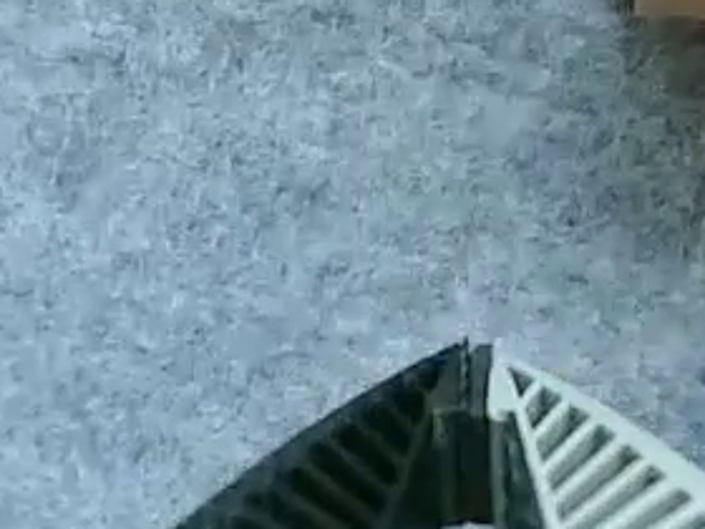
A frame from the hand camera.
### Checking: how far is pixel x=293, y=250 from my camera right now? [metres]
Around 0.169 meters

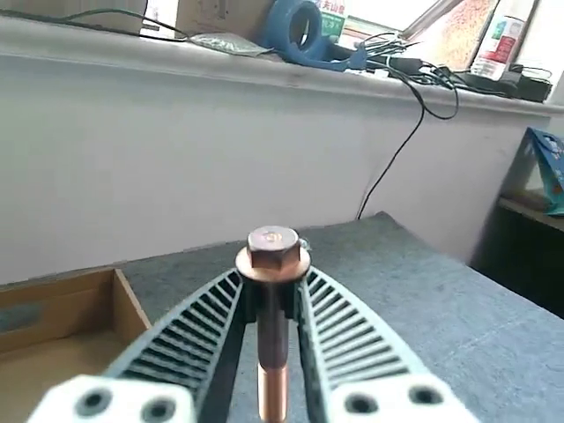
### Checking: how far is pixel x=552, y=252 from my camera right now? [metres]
Around 1.168 meters

